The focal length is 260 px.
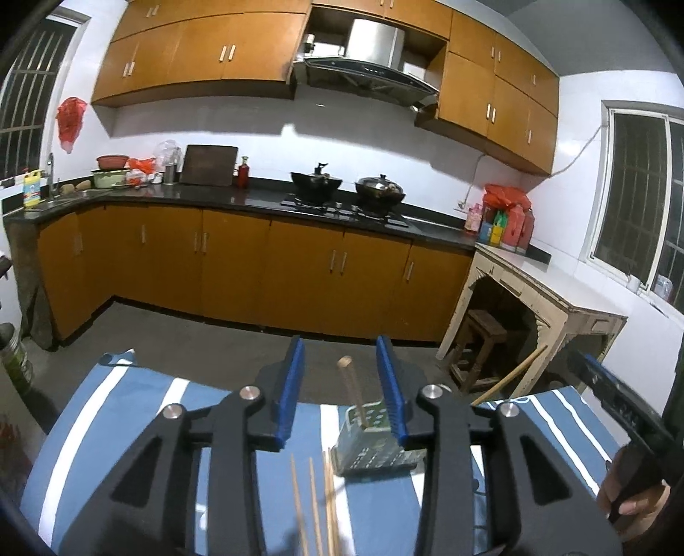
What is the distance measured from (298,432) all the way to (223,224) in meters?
1.169

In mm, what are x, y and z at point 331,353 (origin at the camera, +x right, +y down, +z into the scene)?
(-56, 442, 1522)

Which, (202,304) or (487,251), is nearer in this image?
(487,251)

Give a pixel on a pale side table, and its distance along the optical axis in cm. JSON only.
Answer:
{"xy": [543, 308], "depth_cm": 82.6}

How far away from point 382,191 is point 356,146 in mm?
493

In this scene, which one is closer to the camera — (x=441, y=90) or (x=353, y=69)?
(x=353, y=69)

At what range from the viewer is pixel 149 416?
28.3cm

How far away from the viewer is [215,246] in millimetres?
1290

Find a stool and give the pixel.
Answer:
(479,342)

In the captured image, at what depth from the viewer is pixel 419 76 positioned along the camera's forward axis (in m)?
1.469

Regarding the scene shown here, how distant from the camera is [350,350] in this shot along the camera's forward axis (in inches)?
62.75

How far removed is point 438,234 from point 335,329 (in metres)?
0.860

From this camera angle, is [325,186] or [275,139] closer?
[325,186]

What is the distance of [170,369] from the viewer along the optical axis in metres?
1.063

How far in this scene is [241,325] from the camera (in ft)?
5.114

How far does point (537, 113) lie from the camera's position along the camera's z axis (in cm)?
126.2

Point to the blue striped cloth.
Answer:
(107, 428)

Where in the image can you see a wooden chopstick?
(353, 389)

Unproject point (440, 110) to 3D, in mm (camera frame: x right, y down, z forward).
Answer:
(603, -1026, 1275)

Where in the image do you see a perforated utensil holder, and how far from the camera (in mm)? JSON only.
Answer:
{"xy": [371, 445], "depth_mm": 250}

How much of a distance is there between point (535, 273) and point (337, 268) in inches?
40.61

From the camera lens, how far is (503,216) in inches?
68.73
